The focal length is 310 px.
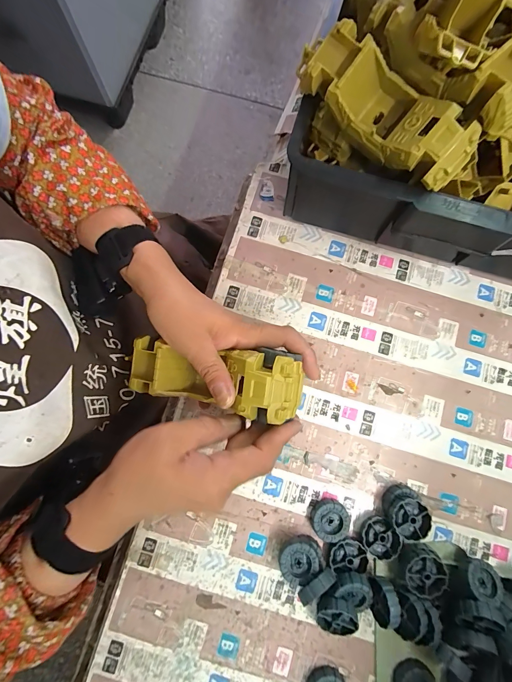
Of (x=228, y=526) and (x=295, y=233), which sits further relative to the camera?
(x=295, y=233)

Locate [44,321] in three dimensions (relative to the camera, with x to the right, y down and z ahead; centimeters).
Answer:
(-16.7, -1.6, 24.5)

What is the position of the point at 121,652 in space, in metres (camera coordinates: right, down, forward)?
(-0.131, 0.303, 0.301)

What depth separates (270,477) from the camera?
13.28 inches

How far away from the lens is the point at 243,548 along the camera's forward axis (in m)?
0.323

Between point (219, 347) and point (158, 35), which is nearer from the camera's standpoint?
point (219, 347)

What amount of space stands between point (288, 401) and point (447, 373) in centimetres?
23.0

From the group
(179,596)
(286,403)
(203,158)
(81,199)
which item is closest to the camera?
(286,403)

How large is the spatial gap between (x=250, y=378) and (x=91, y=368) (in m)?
0.156

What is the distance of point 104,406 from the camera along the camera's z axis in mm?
293

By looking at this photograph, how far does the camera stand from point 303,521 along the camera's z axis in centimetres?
33.0

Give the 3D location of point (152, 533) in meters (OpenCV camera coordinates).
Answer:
(-0.107, 0.200, 0.321)

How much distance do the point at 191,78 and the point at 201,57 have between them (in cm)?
13.3

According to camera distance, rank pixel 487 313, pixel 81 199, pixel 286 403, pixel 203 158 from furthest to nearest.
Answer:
1. pixel 203 158
2. pixel 487 313
3. pixel 81 199
4. pixel 286 403

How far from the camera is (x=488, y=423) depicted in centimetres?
35.5

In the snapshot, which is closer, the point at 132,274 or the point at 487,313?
the point at 132,274

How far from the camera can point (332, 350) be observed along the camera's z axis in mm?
364

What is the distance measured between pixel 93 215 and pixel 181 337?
14.2 cm

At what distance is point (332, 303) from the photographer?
37.4cm

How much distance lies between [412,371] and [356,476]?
0.448ft

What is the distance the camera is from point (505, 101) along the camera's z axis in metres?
0.241

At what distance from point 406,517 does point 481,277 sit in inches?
11.67

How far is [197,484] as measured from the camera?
21.2 cm
